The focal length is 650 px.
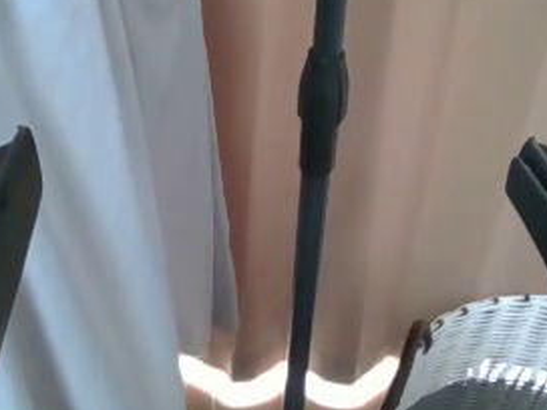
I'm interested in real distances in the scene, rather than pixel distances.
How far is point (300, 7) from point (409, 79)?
17.6cm

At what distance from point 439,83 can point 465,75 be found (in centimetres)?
3.3

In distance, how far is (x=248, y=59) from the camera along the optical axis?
0.744m

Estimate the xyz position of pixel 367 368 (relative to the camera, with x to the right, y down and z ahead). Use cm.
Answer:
(16.7, 29.6, 120.0)

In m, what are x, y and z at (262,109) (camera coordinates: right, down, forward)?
(-0.014, -0.116, 0.795)

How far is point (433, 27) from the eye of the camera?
0.757 m

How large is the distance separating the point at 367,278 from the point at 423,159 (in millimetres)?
237

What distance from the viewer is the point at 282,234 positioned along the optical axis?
0.960 metres

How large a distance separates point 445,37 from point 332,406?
0.716 meters

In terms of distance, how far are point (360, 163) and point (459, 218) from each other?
0.199 meters

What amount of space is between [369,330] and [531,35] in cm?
55.9

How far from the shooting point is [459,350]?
820 millimetres

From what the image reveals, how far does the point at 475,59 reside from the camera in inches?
31.57

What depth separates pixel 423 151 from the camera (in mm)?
891

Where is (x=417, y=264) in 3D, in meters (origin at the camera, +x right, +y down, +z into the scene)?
(0.223, 0.093, 1.040)

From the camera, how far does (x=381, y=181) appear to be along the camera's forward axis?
0.917 m

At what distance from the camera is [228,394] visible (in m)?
1.153

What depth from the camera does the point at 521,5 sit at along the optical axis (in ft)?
2.492
